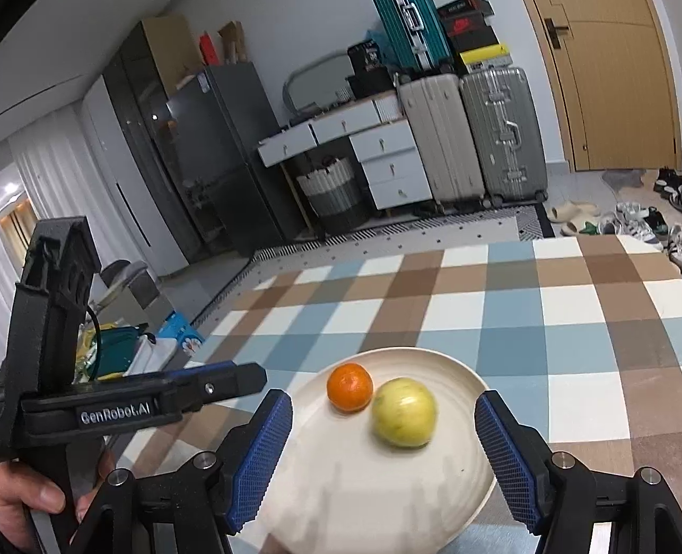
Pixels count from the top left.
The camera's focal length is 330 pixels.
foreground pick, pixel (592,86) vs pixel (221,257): Pixel (592,86).
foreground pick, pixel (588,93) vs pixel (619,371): Pixel (619,371).
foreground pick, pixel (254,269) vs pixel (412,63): Pixel (412,63).
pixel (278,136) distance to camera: 1.84m.
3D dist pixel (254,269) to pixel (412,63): 1.61m.
